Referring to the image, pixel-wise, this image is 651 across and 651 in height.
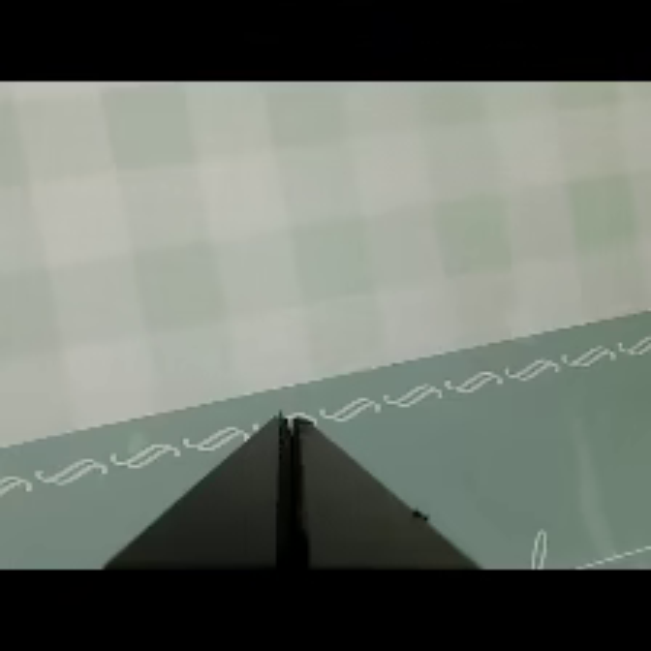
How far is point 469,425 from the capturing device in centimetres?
37.2

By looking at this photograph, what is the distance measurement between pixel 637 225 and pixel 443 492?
0.185 metres

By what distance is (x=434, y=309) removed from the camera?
36.6cm

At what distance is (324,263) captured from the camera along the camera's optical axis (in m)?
0.353

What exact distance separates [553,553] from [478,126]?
0.771ft

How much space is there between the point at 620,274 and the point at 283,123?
0.204 meters

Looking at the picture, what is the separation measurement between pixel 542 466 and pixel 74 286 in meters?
0.261

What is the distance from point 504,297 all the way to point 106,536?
23.7cm

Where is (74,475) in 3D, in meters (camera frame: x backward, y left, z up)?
(-0.330, 0.108, -0.066)

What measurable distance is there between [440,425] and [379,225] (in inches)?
4.33

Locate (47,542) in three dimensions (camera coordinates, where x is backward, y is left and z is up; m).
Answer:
(-0.328, 0.120, -0.097)

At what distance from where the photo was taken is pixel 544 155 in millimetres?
377

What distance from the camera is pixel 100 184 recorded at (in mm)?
329

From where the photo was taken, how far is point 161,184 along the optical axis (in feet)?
1.099

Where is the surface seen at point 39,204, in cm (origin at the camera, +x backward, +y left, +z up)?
(-32.4, 12.3, 6.1)

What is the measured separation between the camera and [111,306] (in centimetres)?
33.2

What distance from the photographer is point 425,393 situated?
0.367 m

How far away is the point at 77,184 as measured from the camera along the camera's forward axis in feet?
1.073
